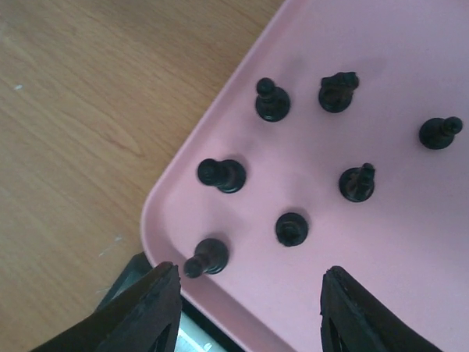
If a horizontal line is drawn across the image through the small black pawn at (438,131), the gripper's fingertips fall below it.
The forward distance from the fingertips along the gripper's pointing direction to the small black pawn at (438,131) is 6.9 cm.
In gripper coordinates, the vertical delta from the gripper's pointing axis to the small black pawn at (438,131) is 2.7 cm up.
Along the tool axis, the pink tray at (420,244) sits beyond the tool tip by 5.1 cm.
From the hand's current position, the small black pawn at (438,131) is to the right.
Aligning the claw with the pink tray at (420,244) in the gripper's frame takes 8.3 cm right and 2.6 cm down.
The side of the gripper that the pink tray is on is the right.
